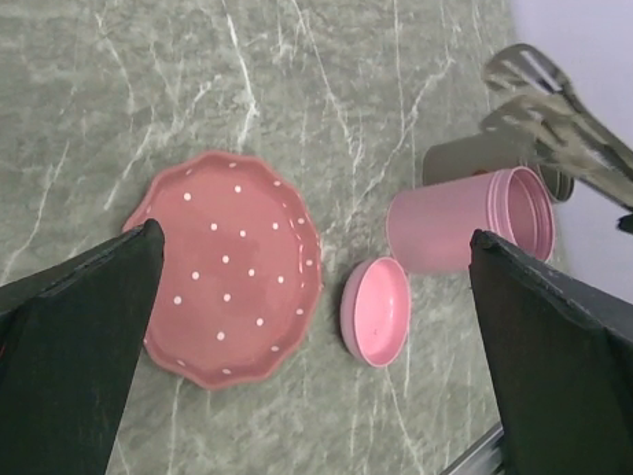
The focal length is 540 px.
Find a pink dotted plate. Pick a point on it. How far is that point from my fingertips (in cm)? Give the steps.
Where the fingertips would meet: at (314, 239), depth ≈ 14.9 cm
Pink dotted plate: at (242, 284), depth ≈ 47.2 cm
Ahead = object depth - fingertip depth = 47.2 - 14.9 = 32.3 cm
Right of the fingertips ≈ -7.6 cm
Down from the fingertips ≈ 7.9 cm
Straight-line distance = sqrt(ahead^2 + right^2 + down^2) = sqrt(32.3^2 + (-7.6)^2 + 7.9^2) = 34.1 cm
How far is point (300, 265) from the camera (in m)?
0.52
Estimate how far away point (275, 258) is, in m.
0.50
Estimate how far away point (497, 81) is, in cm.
34.0
